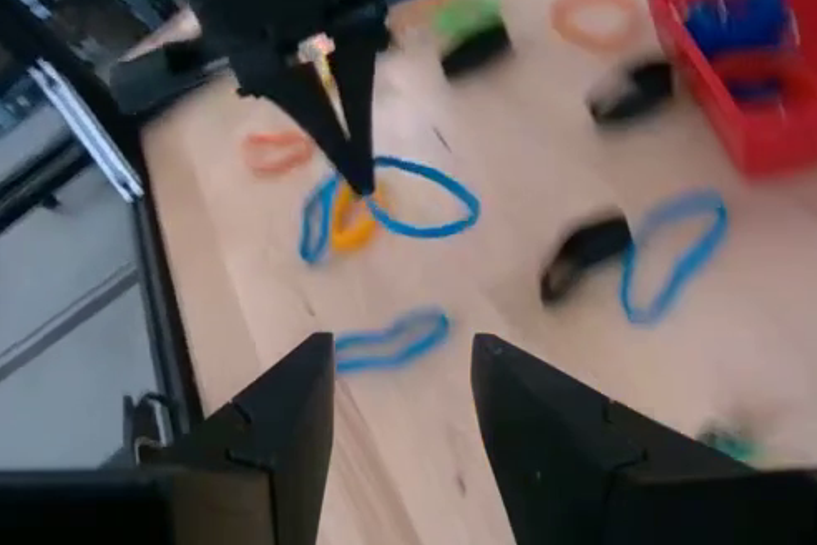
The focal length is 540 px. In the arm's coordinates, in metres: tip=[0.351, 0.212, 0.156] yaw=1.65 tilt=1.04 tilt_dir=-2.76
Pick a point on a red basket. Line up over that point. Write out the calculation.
Red basket: pixel (777, 137)
Spot straight below the gripper: (561, 507)
Offset right in the image ≈ 0.127 m
Offset up in the image ≈ 0.131 m
Image right, in the arm's axes = (cos(yaw), sin(yaw)) = (cos(1.65), sin(1.65)) = (-0.079, 0.997)
Image up, in the arm's axes = (-sin(yaw), cos(yaw)) = (-0.997, -0.079)
Move = offset right × image right + offset up × image up = 0.127 × (-0.079, 0.997) + 0.131 × (-0.997, -0.079) = (-0.141, 0.116) m
Target = tip + move = (0.351, 0.212) + (-0.141, 0.116) = (0.210, 0.328) m
Length of the move = √((-0.141)² + 0.116²) = 0.183 m
Lined up to begin with (within 0.02 m)? 0.183 ≥ 0.02, so no
